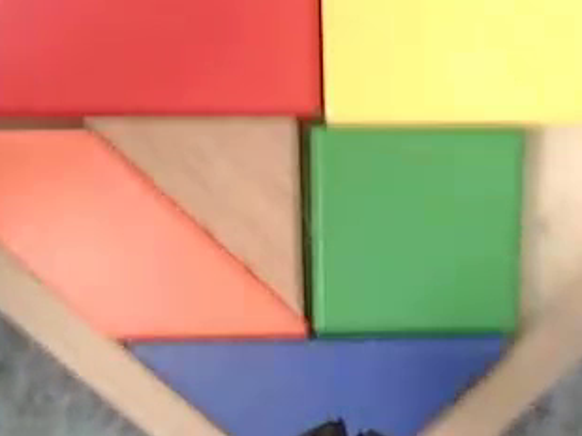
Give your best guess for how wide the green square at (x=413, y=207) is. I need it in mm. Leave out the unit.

36

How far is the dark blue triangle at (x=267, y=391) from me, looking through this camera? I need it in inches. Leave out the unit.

6.1

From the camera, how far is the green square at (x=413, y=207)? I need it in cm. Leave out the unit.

14.7

